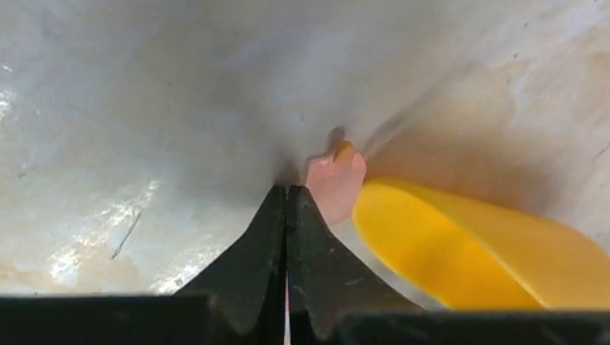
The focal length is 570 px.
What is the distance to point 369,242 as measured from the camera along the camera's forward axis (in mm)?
176

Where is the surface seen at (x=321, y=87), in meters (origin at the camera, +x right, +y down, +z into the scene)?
(0.004, -0.019, 0.124)

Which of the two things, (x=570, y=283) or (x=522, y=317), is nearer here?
(x=522, y=317)

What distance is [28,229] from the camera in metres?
0.13

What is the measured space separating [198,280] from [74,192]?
5.3 cm

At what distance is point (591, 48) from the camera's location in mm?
147

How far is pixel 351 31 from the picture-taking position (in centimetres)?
11.5

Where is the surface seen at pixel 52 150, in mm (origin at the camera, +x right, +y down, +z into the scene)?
(-51, -5, 112)

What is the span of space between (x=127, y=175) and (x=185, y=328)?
9.9 centimetres

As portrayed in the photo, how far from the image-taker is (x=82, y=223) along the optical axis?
133mm

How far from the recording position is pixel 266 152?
0.14 m

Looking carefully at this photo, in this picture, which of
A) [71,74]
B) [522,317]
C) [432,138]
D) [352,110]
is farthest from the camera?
[432,138]

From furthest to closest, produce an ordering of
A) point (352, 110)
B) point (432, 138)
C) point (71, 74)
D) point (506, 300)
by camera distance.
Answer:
point (506, 300) > point (432, 138) > point (352, 110) > point (71, 74)

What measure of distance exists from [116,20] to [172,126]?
1.17 inches

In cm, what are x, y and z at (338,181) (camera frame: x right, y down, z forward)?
(0.9, 0.2, 15.3)

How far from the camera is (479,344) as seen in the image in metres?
0.03

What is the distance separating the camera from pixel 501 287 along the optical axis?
184 mm

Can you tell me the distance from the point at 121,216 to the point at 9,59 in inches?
2.08

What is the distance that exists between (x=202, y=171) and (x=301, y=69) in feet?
0.12

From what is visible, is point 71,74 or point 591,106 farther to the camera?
point 591,106

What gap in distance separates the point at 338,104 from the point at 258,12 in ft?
0.12

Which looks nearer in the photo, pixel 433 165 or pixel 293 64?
pixel 293 64

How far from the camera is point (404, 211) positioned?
0.17m
